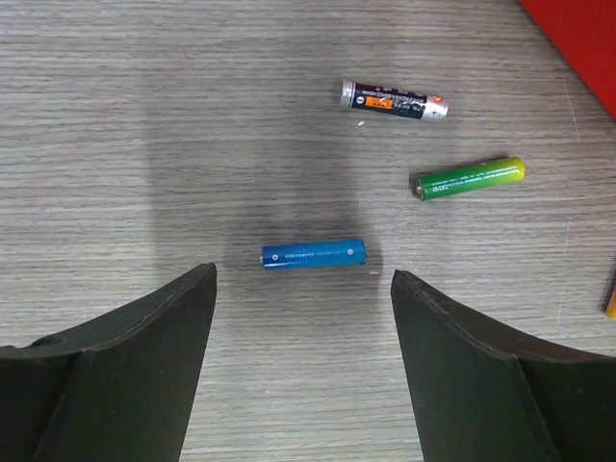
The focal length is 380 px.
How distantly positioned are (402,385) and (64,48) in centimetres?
20.3

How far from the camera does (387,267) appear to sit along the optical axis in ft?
0.547

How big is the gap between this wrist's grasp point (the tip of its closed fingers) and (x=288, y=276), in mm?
17

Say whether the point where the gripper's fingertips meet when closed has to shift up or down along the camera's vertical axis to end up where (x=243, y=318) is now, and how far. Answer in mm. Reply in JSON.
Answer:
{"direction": "down", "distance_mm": 21}

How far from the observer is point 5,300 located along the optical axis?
0.161 meters

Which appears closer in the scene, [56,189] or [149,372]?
[149,372]

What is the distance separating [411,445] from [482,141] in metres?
0.148

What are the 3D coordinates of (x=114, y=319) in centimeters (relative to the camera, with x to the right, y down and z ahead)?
(-4.7, 2.1, 9.1)

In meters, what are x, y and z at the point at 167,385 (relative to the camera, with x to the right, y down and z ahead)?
(-0.038, 0.042, 0.101)

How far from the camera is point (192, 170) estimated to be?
0.155 m

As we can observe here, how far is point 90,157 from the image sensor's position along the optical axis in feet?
0.498

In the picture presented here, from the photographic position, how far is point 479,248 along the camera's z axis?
0.167 metres

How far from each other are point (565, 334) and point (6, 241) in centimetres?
25.4

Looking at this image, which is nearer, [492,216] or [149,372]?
[149,372]

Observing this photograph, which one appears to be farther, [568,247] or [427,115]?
[568,247]

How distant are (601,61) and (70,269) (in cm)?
22.3

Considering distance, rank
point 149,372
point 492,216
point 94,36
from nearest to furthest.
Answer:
point 149,372
point 94,36
point 492,216

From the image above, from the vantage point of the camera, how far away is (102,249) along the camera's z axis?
0.159 meters

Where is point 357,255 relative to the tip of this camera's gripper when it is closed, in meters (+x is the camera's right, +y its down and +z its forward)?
(0.023, -0.008, 0.006)

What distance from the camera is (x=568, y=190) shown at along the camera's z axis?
0.539 feet

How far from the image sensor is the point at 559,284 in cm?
17.3

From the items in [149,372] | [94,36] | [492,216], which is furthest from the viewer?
[492,216]

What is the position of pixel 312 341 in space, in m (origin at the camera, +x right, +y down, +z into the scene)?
(0.001, 0.050, 0.172)

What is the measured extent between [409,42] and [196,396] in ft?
0.588

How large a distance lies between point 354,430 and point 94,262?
0.143m

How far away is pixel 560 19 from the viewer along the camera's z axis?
0.442ft

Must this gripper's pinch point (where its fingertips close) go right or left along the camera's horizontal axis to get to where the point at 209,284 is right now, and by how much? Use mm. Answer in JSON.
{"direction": "left", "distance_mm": 35}
